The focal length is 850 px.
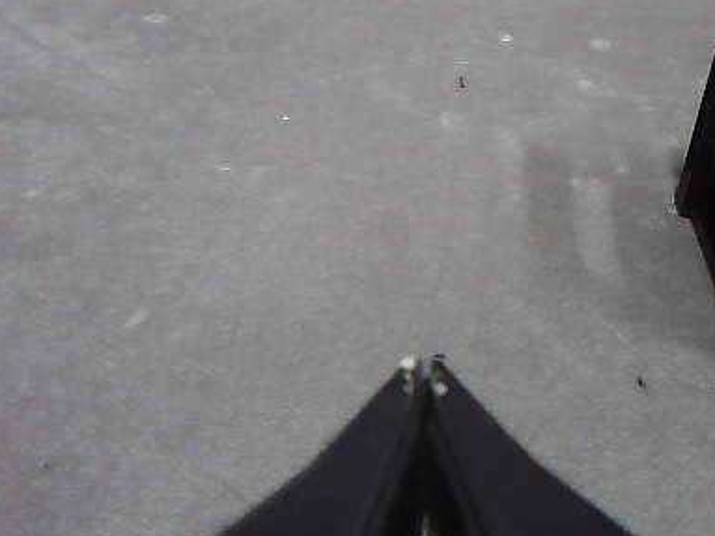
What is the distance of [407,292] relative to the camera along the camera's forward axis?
33.9cm

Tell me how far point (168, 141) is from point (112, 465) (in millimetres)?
209

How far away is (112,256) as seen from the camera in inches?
14.04

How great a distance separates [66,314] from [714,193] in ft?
0.894

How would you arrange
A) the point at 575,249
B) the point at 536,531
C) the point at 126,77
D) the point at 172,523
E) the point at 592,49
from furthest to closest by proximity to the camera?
the point at 592,49 → the point at 126,77 → the point at 575,249 → the point at 172,523 → the point at 536,531

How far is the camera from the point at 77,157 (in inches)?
16.59

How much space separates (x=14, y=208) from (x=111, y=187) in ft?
0.134

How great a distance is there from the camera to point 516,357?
31.0 cm

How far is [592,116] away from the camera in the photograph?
47.1 centimetres

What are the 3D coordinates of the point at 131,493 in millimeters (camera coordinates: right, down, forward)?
(-66, 66, 262)

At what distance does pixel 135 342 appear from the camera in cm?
31.4

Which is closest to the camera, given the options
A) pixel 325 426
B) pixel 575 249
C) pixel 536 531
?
pixel 536 531

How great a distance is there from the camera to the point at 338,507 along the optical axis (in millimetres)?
89

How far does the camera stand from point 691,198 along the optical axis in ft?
1.269

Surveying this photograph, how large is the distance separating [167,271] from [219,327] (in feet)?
0.140

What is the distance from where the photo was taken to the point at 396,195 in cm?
39.8

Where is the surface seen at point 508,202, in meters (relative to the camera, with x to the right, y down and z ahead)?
(0.071, -0.031, 0.394)

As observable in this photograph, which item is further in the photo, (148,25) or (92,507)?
(148,25)

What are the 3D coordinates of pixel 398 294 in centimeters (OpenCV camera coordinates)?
(1.6, 1.0, 33.8)

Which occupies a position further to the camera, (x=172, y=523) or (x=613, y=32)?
(x=613, y=32)

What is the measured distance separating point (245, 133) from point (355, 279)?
0.136m

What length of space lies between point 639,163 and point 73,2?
15.89 inches

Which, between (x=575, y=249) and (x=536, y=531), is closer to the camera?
(x=536, y=531)
